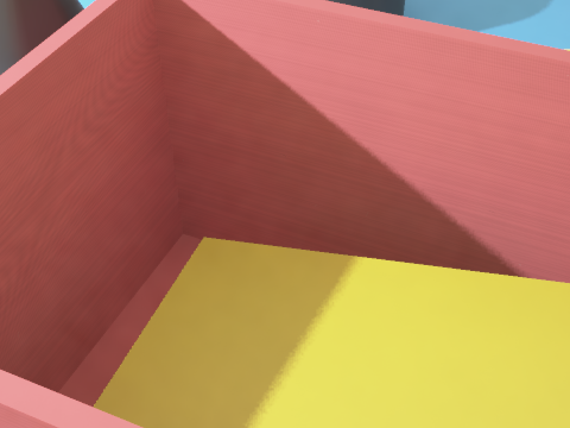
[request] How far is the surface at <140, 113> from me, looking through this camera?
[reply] The camera depth at the surface at <140, 113> is 54.9 centimetres.
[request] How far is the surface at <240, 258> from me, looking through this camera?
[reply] The camera depth at the surface at <240, 258> is 49.1 centimetres.
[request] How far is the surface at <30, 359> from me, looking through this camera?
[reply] The camera depth at the surface at <30, 359> is 50.8 centimetres.
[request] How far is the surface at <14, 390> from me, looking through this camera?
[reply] The camera depth at the surface at <14, 390> is 28.7 centimetres.
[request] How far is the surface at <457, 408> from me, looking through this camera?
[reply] The camera depth at the surface at <457, 408> is 38.5 centimetres.
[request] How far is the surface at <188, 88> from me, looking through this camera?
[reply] The camera depth at the surface at <188, 88> is 56.0 centimetres.
